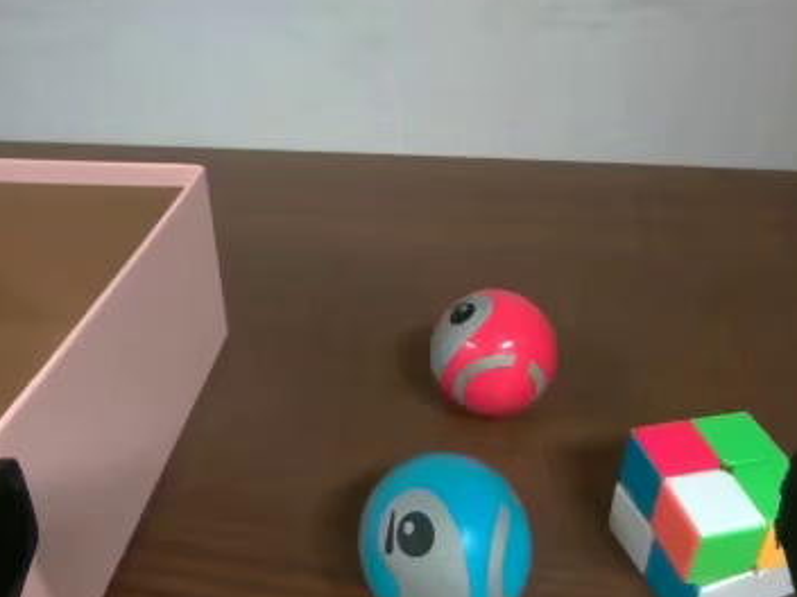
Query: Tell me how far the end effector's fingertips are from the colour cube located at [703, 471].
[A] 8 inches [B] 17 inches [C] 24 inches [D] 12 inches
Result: A
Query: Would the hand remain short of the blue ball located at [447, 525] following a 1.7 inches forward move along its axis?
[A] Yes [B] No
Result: A
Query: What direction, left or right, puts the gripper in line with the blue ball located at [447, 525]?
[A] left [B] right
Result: B
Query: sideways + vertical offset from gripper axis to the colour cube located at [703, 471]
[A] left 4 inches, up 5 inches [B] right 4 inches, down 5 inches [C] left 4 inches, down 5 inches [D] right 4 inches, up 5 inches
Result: B
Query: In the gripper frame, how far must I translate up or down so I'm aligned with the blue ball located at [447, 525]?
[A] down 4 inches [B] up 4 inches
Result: A
